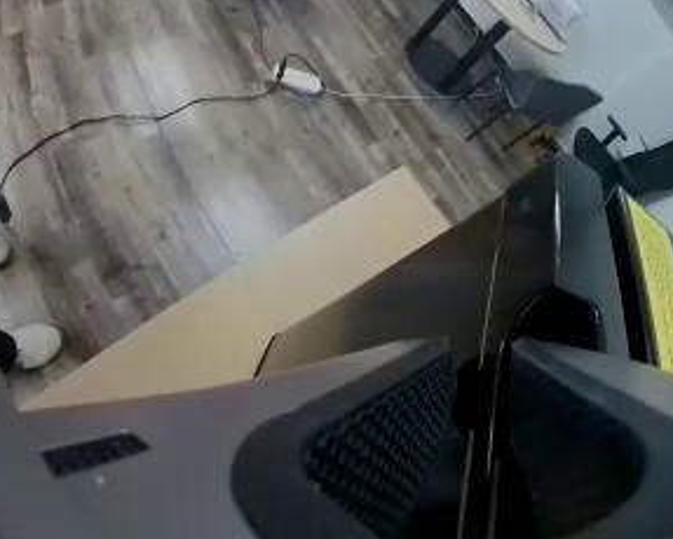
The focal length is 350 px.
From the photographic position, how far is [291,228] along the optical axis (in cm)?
142.5

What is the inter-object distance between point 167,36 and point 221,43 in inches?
9.59

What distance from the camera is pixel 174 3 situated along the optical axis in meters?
1.443

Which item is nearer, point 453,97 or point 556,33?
point 556,33

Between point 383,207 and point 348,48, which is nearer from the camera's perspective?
point 383,207

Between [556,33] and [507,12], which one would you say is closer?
[507,12]

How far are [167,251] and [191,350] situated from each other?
2.777ft

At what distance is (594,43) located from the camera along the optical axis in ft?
5.507

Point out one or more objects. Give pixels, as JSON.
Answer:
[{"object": "fridge door", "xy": [395, 317]}]

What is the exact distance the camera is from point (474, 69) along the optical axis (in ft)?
7.232

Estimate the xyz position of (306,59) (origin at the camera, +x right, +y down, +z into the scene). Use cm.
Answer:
(-21.8, -103.6, 166.7)

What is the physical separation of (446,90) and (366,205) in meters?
1.826

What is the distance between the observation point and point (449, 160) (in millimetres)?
1854

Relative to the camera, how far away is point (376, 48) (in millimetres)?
1896

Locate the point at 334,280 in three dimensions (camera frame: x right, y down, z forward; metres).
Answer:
(-0.004, 0.017, 0.598)

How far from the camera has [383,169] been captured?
1.668 metres

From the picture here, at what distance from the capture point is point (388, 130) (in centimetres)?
174.9

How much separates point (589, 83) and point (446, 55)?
113.6 centimetres
